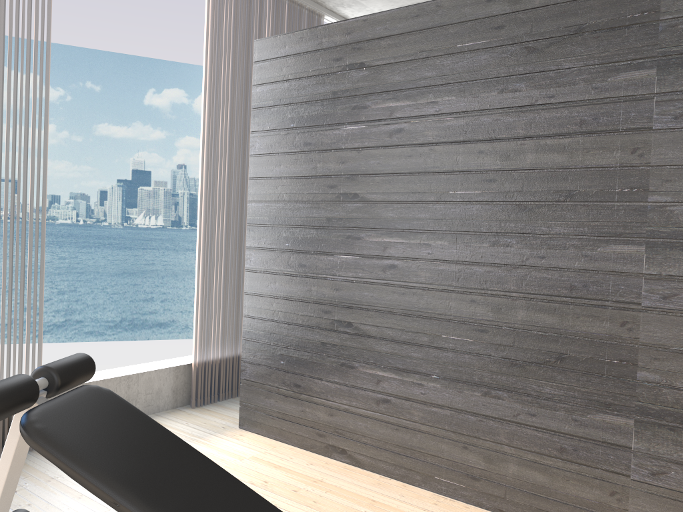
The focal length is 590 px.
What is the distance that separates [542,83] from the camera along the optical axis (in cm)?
229

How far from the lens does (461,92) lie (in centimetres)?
249

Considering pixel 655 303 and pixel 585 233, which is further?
pixel 585 233

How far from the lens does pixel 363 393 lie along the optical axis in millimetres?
2797

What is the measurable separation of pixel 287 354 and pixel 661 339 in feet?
5.72

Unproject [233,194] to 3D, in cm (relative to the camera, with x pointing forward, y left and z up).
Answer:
(380, 70, 40)

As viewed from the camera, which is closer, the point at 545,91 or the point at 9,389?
the point at 9,389

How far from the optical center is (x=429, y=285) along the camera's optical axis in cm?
259

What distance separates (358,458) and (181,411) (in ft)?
4.23

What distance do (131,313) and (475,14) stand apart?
30839mm

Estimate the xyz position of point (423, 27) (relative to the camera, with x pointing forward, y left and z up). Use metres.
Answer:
(2.60, -0.36, 1.01)

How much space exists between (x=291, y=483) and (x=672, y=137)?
2.04m

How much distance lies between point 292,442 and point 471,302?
1.26 metres

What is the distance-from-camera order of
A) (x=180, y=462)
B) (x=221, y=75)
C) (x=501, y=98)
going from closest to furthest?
(x=180, y=462) → (x=501, y=98) → (x=221, y=75)

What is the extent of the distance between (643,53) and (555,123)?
37 cm

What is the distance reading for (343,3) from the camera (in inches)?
167

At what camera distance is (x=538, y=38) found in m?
2.30

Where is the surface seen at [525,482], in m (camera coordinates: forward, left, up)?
(2.34, -0.73, -0.89)

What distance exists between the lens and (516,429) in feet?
7.72

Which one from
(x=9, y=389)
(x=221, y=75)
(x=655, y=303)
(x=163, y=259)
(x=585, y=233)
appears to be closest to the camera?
(x=9, y=389)

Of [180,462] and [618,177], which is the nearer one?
[180,462]

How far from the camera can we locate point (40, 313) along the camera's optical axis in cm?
283

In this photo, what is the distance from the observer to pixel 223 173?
3718mm
